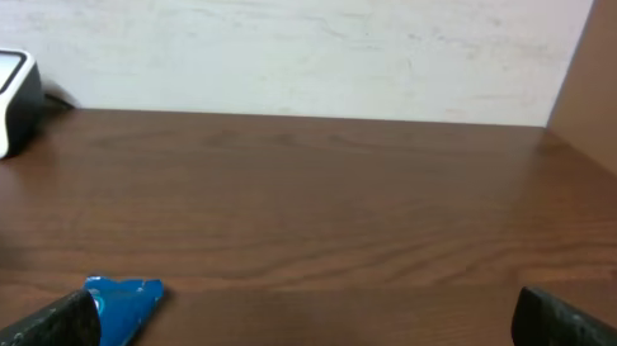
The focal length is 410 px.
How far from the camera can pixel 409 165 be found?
1.734 feet

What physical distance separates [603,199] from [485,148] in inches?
6.12

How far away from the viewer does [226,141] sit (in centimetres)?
52.7

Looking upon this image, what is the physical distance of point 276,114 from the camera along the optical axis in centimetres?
61.9

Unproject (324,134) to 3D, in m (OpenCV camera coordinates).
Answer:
(0.022, -0.053, 0.581)

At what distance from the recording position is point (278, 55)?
575mm

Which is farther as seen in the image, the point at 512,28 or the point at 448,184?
the point at 512,28

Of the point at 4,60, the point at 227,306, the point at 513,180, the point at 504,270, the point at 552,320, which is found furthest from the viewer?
the point at 513,180

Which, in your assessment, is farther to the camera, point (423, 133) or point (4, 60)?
point (423, 133)

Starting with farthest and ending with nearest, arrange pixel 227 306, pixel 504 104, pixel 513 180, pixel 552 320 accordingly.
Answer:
pixel 504 104 → pixel 513 180 → pixel 227 306 → pixel 552 320

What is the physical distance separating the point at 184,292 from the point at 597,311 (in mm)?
333

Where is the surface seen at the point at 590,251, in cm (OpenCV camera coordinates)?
(28.1, 7.9, 41.2)

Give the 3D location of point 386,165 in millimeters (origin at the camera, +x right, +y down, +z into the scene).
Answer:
(98, -9, 521)

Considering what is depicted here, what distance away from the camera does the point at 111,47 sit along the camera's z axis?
0.53 meters

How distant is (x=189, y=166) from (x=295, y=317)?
0.24 metres

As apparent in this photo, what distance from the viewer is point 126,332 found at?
0.25 metres

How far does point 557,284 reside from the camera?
0.36 meters

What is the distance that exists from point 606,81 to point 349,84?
36.6 cm

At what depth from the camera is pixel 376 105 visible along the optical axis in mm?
639

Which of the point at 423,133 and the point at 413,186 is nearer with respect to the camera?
the point at 413,186

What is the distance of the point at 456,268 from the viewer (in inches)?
14.38

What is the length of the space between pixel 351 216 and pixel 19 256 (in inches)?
11.41

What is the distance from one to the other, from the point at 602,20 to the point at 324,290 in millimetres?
589
